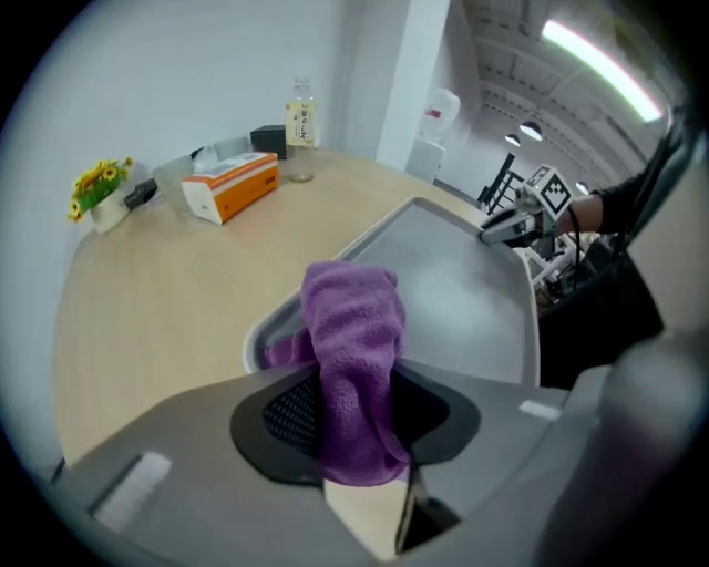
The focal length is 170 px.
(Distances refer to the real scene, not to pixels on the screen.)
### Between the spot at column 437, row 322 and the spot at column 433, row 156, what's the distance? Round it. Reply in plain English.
approx 164 cm

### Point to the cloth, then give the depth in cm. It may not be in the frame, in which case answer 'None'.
column 352, row 356, 8 cm

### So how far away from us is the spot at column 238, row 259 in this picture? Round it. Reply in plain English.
Estimated at 18 cm.

